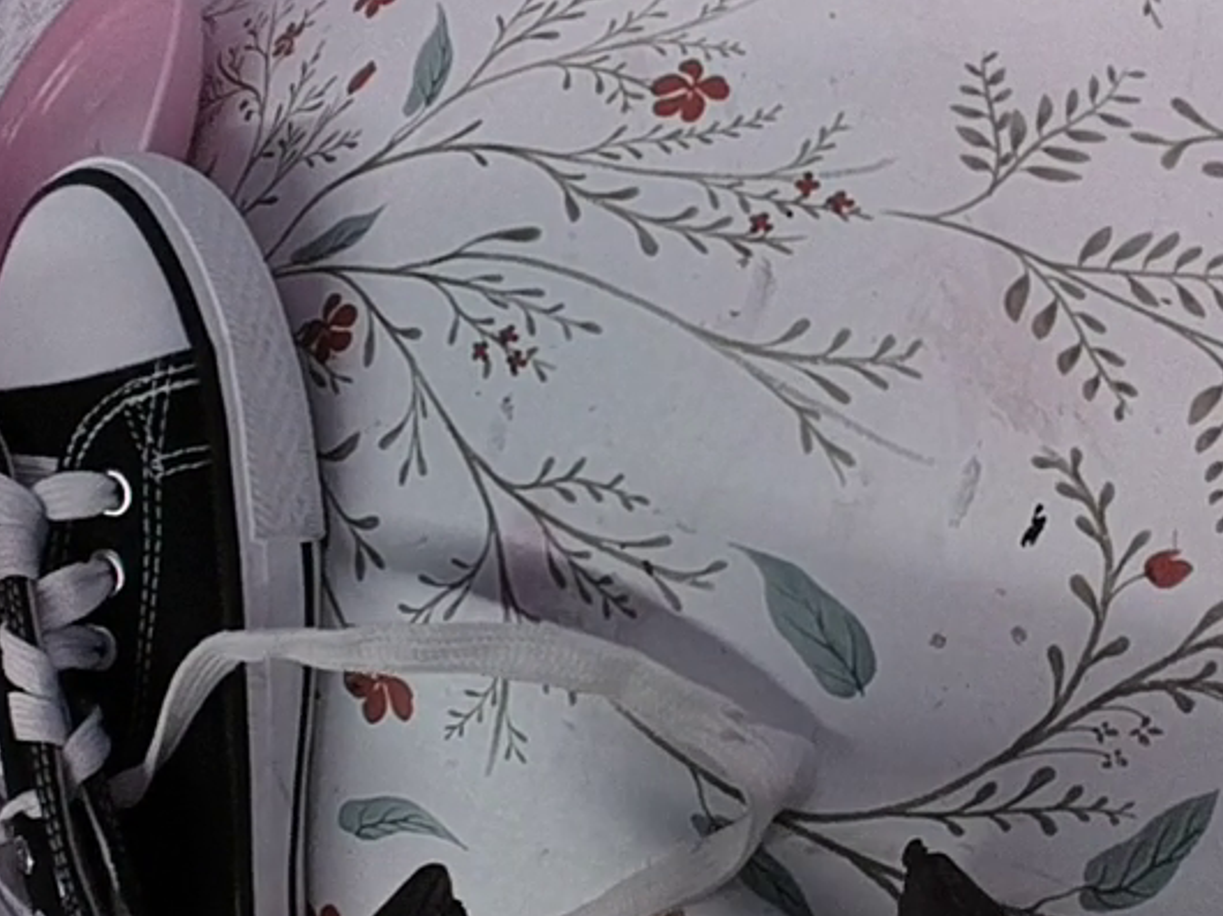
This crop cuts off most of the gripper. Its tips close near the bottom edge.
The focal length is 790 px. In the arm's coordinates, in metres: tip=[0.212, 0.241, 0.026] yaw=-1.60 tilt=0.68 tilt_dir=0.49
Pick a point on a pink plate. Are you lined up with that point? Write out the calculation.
Pink plate: pixel (107, 81)
Going straight down, the gripper lands at: (730, 857)
Offset right in the image ~ -0.227 m
Offset up in the image ~ 0.226 m
Image right, in the arm's axes = (cos(yaw), sin(yaw)) = (cos(-1.60), sin(-1.60)) = (-0.029, -1.000)
Image up, in the arm's axes = (-sin(yaw), cos(yaw)) = (1.000, -0.029)
Move = offset right * image right + offset up * image up = -0.227 * (-0.029, -1.000) + 0.226 * (1.000, -0.029) = (0.233, 0.220) m
New position = tip + move = (0.212, 0.241) + (0.233, 0.220) = (0.445, 0.461) m
Distance to move = sqrt(0.233**2 + 0.220**2) = 0.320 m
Lined up (within 0.02 m)? 0.320 >= 0.02, so no
